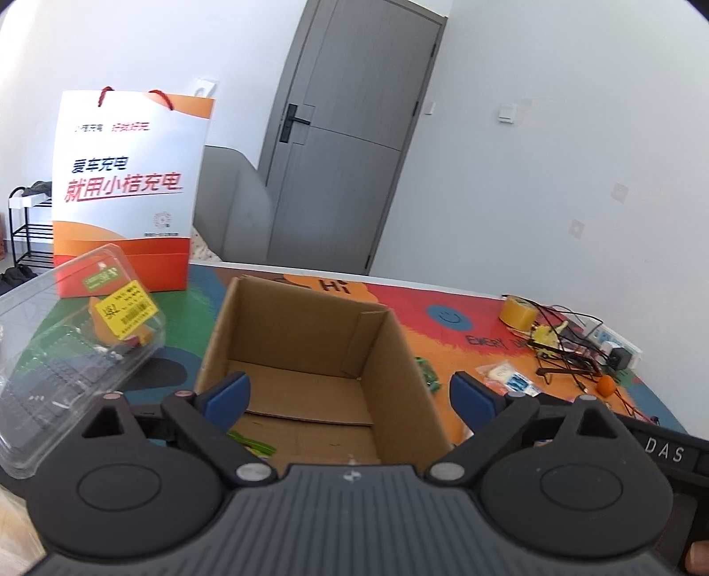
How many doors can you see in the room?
There is one door in view.
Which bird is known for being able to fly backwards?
The hummingbird
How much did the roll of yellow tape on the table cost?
The photo can't tell me what the tape cost.
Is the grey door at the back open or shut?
Shut
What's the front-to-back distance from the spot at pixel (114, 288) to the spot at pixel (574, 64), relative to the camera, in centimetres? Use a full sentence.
The depth of the spot at pixel (574, 64) exceeds that of the spot at pixel (114, 288) by 52.4 centimetres.
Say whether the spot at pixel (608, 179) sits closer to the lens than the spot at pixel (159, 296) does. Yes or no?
No
